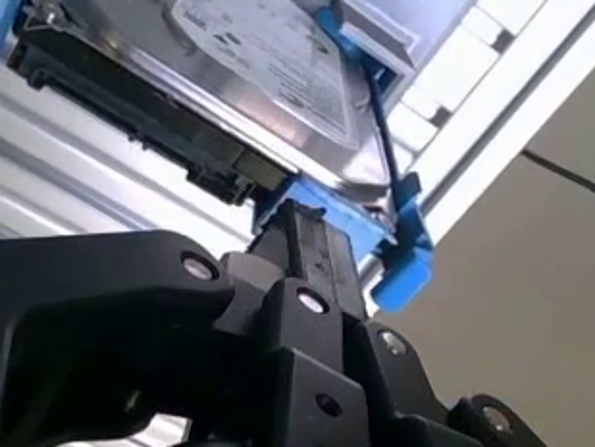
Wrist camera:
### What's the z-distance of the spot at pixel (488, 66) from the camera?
roughly 12.9 inches

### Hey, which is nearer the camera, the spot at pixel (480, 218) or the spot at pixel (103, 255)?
the spot at pixel (103, 255)

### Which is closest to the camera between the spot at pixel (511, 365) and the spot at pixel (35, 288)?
the spot at pixel (35, 288)

